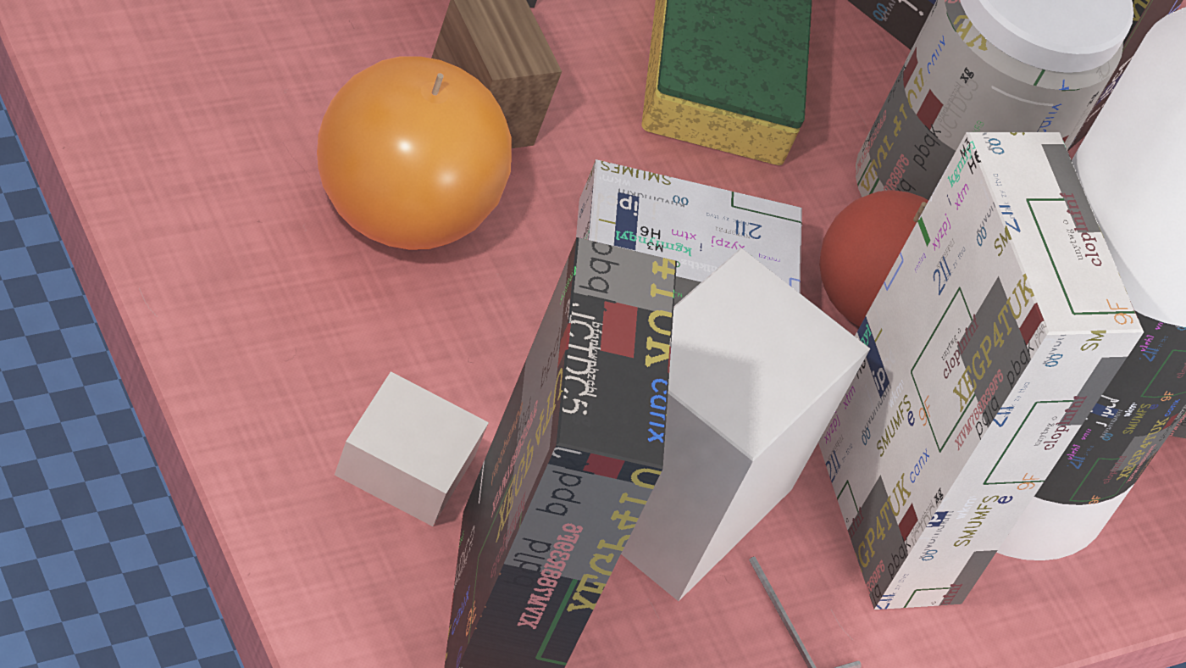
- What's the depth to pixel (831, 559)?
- 116.1 cm
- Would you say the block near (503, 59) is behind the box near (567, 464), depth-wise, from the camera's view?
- yes
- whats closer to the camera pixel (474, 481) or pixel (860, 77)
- pixel (474, 481)
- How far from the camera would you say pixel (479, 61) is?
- 121.5 cm
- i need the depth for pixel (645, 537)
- 111.9 cm
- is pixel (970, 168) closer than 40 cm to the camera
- no
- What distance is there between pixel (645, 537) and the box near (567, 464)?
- 17.5 cm
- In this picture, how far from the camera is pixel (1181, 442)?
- 125.0 cm
